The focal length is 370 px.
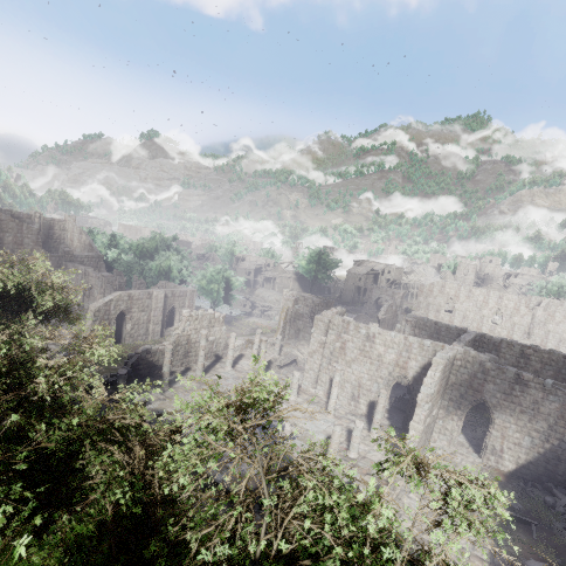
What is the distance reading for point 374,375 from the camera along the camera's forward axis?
28169 mm

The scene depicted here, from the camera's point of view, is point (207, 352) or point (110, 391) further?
point (207, 352)

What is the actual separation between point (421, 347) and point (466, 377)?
11.0 feet

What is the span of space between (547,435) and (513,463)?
9.22ft

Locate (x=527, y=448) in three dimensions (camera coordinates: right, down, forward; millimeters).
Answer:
(15162, 10314, 22475)

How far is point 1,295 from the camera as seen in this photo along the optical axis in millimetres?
16946

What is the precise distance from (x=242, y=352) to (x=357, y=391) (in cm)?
1382

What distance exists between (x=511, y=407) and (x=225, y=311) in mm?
59865

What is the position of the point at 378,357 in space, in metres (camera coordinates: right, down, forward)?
(7.22, 5.73, 28.03)

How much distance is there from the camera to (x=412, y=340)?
26481mm

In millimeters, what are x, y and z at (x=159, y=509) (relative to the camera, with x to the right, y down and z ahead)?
(-1944, 3578, 5688)

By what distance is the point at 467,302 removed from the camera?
6932 centimetres

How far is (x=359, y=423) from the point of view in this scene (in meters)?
22.2

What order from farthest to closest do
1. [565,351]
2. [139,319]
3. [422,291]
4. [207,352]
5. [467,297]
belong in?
[422,291] > [467,297] > [565,351] > [139,319] > [207,352]

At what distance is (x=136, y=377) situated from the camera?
2821 centimetres

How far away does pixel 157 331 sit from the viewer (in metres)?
43.7

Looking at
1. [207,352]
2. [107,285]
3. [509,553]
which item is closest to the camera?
[509,553]

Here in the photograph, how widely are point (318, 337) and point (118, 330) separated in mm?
23699

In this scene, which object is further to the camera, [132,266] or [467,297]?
[467,297]

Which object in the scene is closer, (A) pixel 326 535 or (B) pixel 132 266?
(A) pixel 326 535

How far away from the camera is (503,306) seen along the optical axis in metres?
65.4

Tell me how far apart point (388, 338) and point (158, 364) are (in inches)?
714

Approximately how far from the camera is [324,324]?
98.8ft
